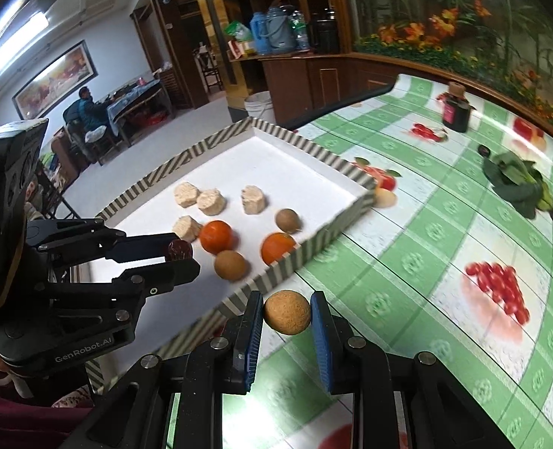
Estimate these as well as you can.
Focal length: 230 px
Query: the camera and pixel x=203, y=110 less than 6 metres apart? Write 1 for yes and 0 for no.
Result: 1
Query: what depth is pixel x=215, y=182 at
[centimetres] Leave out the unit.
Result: 29.6
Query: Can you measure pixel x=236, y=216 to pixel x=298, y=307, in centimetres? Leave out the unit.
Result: 16.2
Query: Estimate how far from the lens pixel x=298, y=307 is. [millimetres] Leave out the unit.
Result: 107
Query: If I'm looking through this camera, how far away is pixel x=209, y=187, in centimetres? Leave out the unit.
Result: 29.3
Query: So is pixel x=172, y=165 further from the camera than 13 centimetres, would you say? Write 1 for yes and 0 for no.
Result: 1
